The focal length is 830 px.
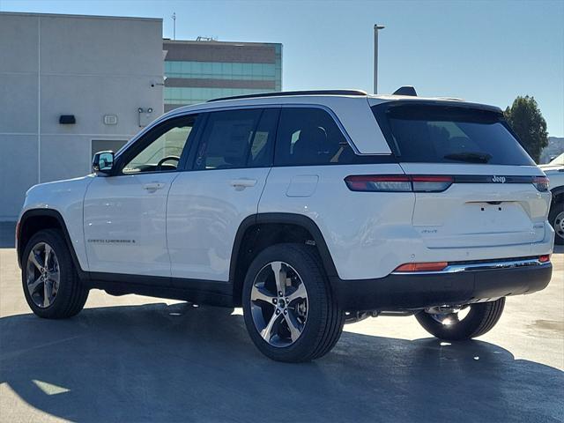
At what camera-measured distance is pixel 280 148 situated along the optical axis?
611cm

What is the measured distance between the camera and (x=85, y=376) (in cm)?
559

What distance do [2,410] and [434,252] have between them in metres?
2.82

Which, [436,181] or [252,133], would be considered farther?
[252,133]

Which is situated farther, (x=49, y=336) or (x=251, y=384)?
(x=49, y=336)

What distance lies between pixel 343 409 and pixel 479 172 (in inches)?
73.4

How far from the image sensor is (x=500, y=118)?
6227mm

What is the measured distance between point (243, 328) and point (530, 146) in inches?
2552

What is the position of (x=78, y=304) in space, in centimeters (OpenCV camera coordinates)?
(-191, 87, 778)

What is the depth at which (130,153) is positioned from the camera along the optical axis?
7258 mm

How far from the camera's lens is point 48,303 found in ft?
25.5

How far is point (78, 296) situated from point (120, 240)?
968mm

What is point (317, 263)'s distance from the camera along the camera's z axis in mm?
5723

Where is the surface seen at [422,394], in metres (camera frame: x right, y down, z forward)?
(0.88, 1.15, 5.19)

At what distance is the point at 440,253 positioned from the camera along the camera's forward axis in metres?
5.33

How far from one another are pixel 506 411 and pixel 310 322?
1439 mm

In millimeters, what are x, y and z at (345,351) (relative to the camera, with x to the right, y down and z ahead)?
(500, 1092, 6480)

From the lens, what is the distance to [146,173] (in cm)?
704

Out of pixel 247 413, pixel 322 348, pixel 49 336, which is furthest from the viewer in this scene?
pixel 49 336

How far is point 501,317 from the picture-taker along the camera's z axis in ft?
26.7

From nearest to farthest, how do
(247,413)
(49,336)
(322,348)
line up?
(247,413) < (322,348) < (49,336)

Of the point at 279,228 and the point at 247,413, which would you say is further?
the point at 279,228

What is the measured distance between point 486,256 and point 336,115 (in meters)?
1.42
